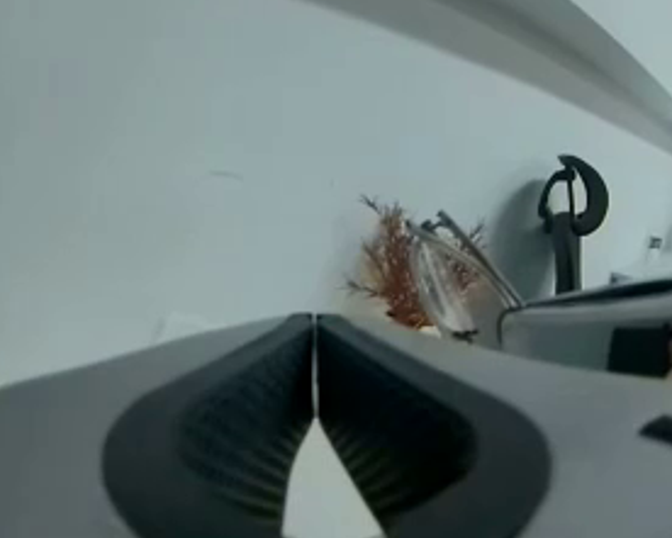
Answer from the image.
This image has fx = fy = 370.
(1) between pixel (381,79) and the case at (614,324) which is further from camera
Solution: pixel (381,79)
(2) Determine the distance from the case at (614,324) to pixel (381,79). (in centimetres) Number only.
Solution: 55.7
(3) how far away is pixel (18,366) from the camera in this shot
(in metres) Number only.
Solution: 0.439
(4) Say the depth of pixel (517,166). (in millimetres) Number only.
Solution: 828
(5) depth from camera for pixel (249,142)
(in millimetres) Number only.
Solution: 493
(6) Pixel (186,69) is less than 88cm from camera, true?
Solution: Yes
